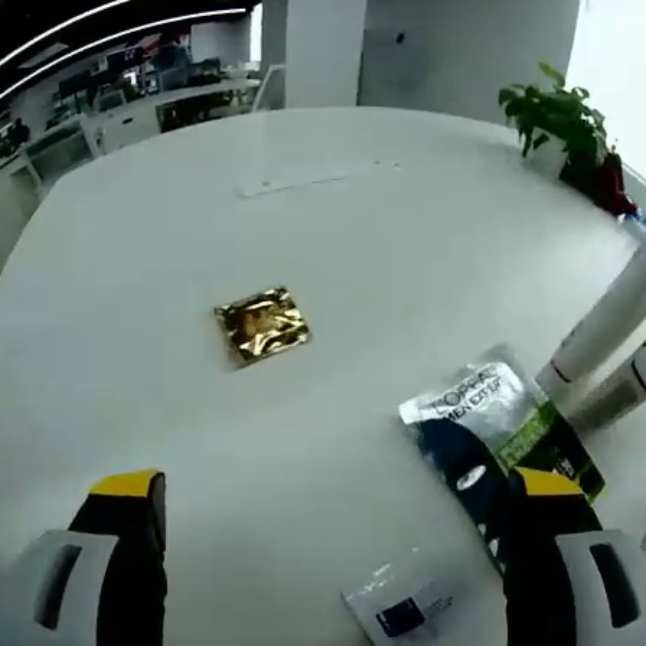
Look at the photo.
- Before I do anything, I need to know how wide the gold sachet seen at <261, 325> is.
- Approximately 6.1 centimetres.
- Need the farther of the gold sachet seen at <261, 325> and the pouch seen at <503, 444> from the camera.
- The gold sachet.
